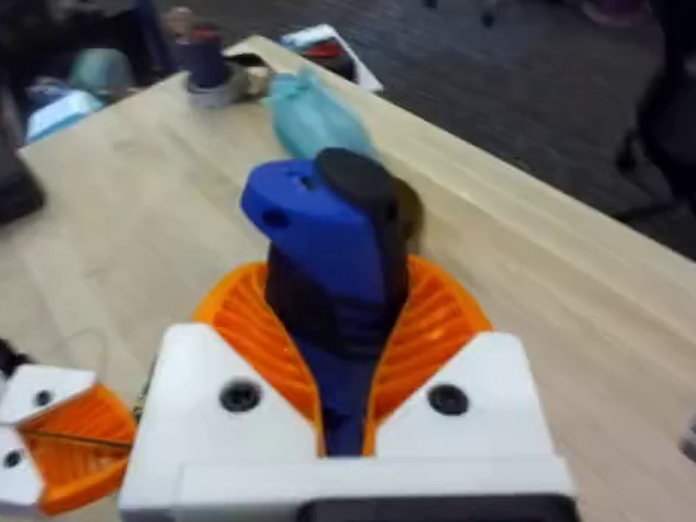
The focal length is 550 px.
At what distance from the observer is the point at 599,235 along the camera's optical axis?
2.043 feet

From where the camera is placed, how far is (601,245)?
61.2 cm

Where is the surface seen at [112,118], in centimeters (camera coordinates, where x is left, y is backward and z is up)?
(41.0, -94.6, 24.8)

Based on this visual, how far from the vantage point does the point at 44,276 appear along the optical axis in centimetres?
68.7

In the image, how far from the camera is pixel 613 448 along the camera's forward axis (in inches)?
18.18

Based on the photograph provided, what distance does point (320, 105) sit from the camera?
2.454 ft

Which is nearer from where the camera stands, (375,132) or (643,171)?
(375,132)

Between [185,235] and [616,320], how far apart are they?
504mm

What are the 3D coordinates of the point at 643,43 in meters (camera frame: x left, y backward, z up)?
(-1.214, -2.306, 0.898)

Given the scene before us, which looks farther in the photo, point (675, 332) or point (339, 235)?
point (675, 332)

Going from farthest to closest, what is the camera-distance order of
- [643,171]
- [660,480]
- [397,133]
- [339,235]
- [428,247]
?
[643,171] > [397,133] > [428,247] > [660,480] > [339,235]

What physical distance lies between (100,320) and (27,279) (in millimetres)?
145

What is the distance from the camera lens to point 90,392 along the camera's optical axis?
33.5 cm

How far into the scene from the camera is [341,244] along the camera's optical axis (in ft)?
0.514

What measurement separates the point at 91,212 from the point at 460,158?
51.7 cm

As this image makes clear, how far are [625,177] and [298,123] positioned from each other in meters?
1.425

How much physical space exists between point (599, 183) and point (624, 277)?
1336 millimetres

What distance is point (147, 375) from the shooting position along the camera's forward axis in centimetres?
56.2

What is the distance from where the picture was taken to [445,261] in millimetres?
623

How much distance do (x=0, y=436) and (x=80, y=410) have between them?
4.3 centimetres

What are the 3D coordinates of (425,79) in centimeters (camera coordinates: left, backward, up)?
(-32.6, -232.9, 76.5)

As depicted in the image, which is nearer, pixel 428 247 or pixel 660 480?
pixel 660 480

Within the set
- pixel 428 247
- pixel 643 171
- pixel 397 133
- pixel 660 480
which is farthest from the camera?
pixel 643 171
